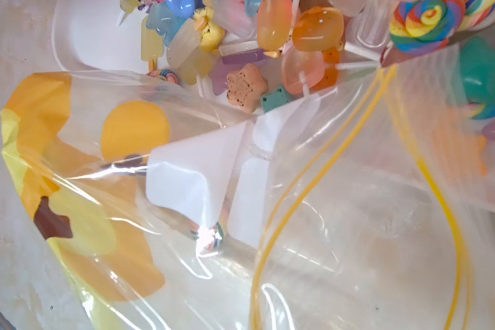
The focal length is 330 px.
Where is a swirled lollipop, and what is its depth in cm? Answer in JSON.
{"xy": [427, 21], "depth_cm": 12.2}
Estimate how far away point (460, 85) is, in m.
0.128
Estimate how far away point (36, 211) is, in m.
0.128
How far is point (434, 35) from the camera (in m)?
0.122
